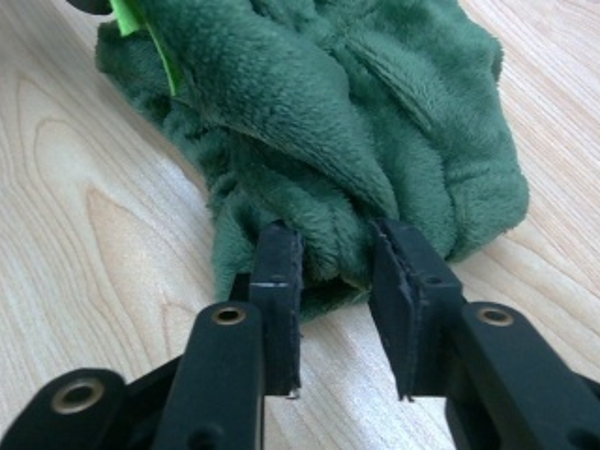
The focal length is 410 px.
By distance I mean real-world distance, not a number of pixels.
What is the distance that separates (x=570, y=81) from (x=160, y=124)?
7.78 inches

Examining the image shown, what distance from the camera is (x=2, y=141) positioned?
16.5 centimetres

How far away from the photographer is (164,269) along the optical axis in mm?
146

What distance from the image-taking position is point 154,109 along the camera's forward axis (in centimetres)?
15.8

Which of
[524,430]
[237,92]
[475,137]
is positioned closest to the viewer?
[524,430]

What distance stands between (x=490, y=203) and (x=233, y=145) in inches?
2.97

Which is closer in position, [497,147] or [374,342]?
[497,147]

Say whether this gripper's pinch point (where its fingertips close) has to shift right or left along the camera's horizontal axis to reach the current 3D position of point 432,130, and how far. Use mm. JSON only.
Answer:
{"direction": "right", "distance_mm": 27}

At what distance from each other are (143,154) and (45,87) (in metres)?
0.059

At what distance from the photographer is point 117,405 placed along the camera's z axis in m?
0.054

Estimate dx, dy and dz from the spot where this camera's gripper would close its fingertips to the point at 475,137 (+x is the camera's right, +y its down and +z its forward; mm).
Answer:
(41, -31, 3)

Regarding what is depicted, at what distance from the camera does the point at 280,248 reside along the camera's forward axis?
3.41 inches

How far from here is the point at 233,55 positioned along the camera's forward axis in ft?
0.313

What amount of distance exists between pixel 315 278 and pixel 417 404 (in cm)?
6.5

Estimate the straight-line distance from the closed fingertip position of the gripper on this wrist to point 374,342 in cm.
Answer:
4.6

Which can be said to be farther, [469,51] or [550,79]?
[550,79]

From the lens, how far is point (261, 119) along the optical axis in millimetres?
92

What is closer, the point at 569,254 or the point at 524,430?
the point at 524,430

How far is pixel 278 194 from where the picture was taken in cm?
9.9

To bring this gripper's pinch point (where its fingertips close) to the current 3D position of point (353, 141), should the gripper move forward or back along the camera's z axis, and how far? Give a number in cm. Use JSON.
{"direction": "back", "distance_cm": 1.8}

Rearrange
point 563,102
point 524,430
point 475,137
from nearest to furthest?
1. point 524,430
2. point 475,137
3. point 563,102

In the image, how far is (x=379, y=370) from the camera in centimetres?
13.6

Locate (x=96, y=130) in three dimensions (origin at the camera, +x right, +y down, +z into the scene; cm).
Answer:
(-8.5, -4.0, 17.0)

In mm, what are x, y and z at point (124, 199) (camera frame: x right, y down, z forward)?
(-68, -10, 157)

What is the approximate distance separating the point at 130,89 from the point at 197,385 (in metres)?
0.139

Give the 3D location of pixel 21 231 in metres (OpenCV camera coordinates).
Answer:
(-0.102, 0.002, 0.149)
